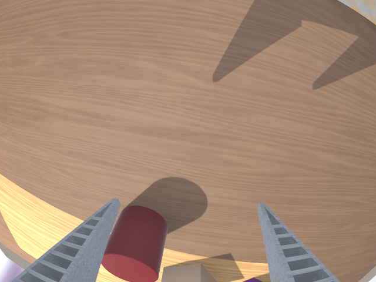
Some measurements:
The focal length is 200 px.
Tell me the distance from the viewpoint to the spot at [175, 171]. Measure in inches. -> The camera is 7.5 inches from the spot at [175, 171].
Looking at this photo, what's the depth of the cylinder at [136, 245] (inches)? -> Estimated at 6.5 inches.
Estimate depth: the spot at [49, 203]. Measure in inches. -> Roughly 9.4 inches from the viewpoint.
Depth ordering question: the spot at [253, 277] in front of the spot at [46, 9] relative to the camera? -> nope
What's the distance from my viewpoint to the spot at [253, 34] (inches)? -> Around 5.2 inches.
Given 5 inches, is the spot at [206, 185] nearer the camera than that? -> nope
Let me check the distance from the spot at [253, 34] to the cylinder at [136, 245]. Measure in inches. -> Estimated: 8.3 inches.
